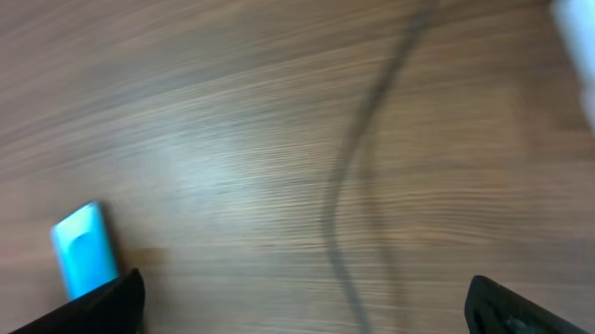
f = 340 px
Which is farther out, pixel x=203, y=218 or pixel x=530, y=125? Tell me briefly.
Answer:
Between pixel x=203, y=218 and pixel x=530, y=125, the more distant from the lens is pixel x=203, y=218.
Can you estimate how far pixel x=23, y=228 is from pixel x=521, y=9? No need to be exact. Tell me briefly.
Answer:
The distance from pixel x=521, y=9 to pixel x=23, y=228 is 20in.
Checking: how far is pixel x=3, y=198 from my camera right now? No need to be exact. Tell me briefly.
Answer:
In camera coordinates, pixel x=3, y=198 has a depth of 16in.
